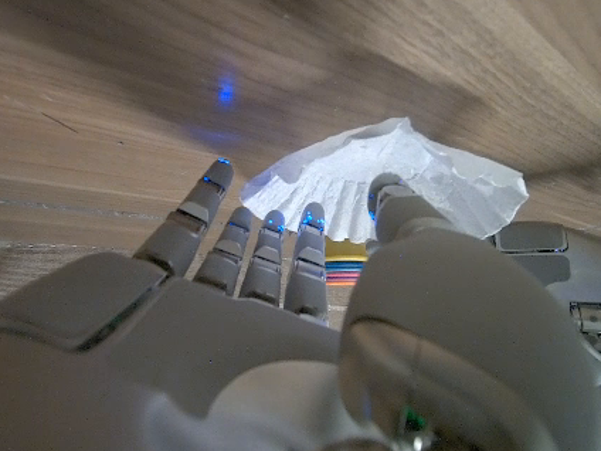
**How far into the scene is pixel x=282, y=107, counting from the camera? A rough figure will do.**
17 centimeters.

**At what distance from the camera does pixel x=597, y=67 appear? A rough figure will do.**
It's roughly 15 centimeters from the lens.

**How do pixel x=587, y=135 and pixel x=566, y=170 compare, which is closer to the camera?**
Pixel x=587, y=135 is the nearer one.

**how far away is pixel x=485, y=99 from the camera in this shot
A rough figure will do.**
17 centimeters or so.

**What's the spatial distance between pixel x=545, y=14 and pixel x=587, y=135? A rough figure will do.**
Estimated: 14 centimeters.

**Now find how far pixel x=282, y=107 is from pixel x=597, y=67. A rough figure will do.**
Just about 15 centimeters.

